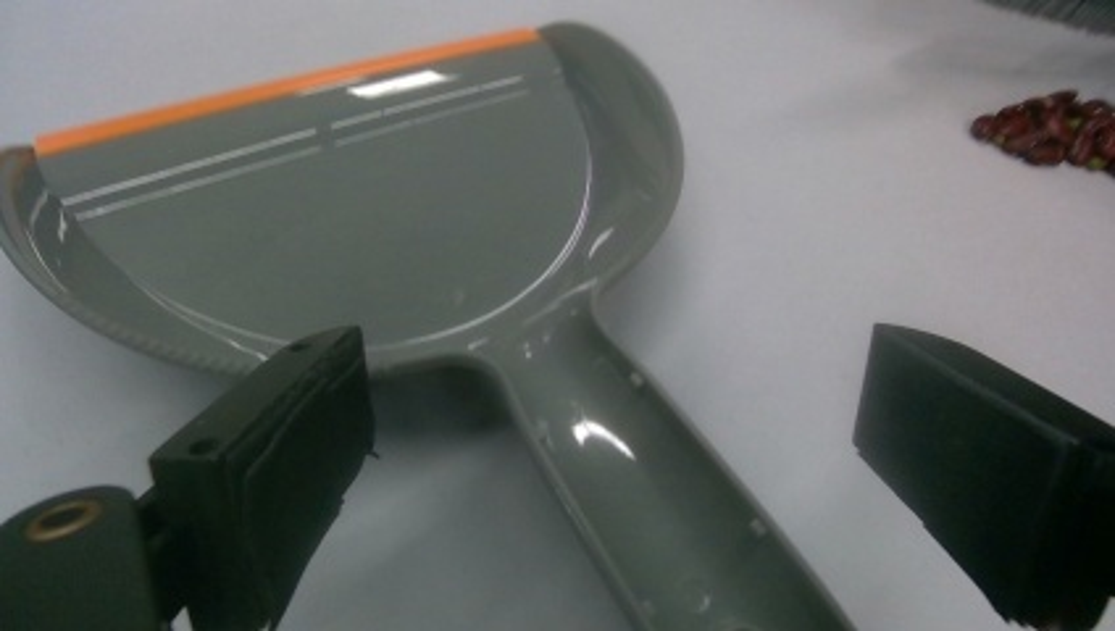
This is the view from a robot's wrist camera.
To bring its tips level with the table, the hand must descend 3.8 cm.
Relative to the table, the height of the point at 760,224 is 0.0 cm.
